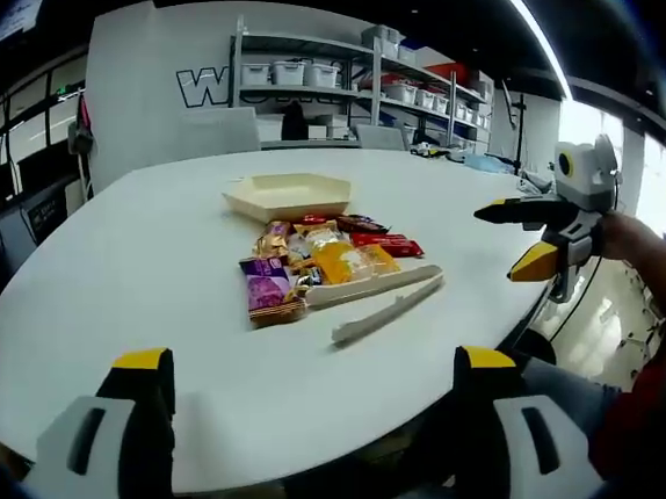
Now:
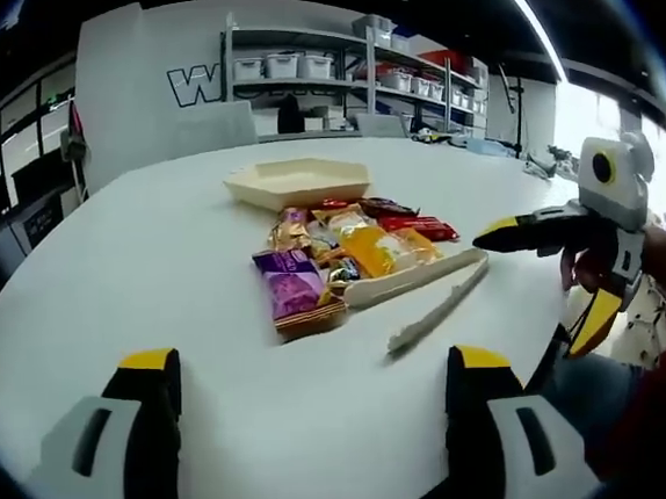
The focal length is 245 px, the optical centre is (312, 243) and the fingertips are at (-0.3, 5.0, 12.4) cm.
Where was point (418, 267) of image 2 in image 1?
[372, 278]
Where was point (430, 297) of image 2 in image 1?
[380, 303]
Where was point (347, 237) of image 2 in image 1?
[318, 250]
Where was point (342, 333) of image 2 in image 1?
[300, 326]
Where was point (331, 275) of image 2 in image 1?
[299, 280]
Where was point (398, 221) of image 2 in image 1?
[367, 237]
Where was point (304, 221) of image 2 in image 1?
[285, 233]
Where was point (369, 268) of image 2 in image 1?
[330, 277]
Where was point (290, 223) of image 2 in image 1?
[273, 235]
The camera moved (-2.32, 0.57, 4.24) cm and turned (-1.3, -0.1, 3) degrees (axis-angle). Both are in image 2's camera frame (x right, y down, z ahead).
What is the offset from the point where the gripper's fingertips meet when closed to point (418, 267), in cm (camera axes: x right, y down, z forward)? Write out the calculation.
Match in image 1: (372, 278)
Lens distortion: too large to triangulate
Depth ≈ 16.9 cm
Right of the camera ≈ 7.9 cm
Down from the camera ≈ 1.7 cm
Offset = (right, down, depth) − fingertips = (7.9, 1.7, 16.9) − (-0.3, 5.0, 12.4) = (8.2, -3.3, 4.5) cm
Between the fingers? no
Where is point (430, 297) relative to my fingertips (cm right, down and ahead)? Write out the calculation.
Match in image 1: (380, 303)
Lens distortion: too large to triangulate
Depth ≈ 15.8 cm
Right of the camera ≈ 8.5 cm
Down from the camera ≈ 3.8 cm
Offset = (right, down, depth) − fingertips = (8.5, 3.8, 15.8) − (-0.3, 5.0, 12.4) = (8.8, -1.2, 3.4) cm
Between the fingers? no
